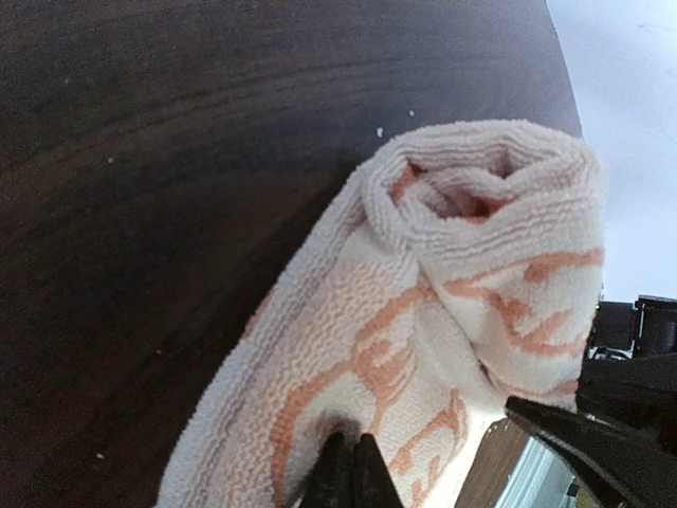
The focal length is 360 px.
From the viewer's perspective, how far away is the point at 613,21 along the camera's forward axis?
31.1 cm

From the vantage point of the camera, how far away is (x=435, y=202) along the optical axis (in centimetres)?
8.8

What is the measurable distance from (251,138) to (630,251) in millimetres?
680

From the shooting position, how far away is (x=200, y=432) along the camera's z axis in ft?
0.209

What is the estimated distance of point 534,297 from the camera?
74 millimetres

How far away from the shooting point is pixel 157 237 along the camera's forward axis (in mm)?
65

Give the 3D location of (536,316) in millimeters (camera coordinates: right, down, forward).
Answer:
(46, 13, 77)

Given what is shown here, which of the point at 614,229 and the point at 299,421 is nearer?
the point at 299,421

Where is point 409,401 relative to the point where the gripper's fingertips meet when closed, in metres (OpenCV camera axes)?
(0.018, -0.010, 0.012)

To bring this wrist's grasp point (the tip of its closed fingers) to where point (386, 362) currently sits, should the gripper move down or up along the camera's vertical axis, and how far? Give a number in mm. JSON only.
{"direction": "up", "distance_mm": 28}

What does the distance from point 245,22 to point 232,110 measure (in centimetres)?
2.6

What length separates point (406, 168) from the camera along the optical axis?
0.302ft

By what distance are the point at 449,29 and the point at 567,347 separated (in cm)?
15.2

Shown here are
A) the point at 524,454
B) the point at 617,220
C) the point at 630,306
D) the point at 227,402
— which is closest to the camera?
the point at 227,402

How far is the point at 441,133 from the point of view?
88 millimetres

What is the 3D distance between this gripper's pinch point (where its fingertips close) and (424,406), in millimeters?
30

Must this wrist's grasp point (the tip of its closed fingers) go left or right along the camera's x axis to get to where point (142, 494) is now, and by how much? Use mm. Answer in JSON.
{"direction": "left", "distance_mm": 48}

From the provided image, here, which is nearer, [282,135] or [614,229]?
[282,135]

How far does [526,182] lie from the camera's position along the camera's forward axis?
7.2 cm

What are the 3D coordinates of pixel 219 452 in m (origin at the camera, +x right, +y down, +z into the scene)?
(-0.026, 0.037, 0.061)

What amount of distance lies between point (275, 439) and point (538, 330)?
0.066 metres

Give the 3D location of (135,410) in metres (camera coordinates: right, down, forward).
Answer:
(-0.044, 0.030, 0.061)

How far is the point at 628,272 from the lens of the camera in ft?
1.729

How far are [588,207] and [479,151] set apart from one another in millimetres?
32

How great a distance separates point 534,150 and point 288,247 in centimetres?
6.5

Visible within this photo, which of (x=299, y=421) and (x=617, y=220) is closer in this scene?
(x=299, y=421)

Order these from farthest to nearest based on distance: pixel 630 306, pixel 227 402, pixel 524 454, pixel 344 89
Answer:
1. pixel 630 306
2. pixel 524 454
3. pixel 344 89
4. pixel 227 402
